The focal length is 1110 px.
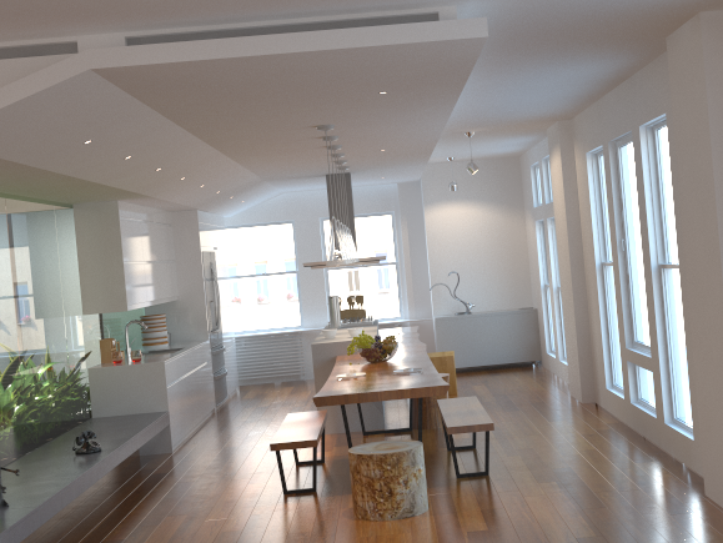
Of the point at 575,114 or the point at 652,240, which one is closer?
the point at 652,240

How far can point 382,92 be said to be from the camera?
21.3 feet

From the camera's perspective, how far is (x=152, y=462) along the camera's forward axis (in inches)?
374

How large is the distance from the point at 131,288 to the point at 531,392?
4.27 metres

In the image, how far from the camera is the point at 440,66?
5716mm

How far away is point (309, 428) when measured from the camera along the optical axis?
7.97 m

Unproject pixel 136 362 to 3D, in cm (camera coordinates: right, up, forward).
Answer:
(-201, -82, 1009)

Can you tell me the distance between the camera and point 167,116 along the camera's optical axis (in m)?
6.75

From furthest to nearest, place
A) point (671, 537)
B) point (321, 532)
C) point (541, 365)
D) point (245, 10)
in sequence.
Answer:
1. point (541, 365)
2. point (321, 532)
3. point (671, 537)
4. point (245, 10)

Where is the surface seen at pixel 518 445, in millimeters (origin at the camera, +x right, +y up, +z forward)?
(1236, -1363, 8651)

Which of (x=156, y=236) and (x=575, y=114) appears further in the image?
(x=156, y=236)

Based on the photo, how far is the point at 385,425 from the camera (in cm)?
1033

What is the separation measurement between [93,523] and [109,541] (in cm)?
58

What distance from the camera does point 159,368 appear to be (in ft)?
32.5

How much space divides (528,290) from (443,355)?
2.46 m

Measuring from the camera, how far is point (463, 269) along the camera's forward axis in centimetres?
1439

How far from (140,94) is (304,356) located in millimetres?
9394

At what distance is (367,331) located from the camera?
11.1 m

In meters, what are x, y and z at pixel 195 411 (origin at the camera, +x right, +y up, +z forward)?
(-1.66, -1.40, 11.20)

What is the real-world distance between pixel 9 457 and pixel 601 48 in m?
4.83

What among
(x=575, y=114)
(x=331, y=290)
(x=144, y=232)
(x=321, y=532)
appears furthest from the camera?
(x=331, y=290)

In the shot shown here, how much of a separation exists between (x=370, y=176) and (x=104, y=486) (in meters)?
5.73

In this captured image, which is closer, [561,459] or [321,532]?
[321,532]
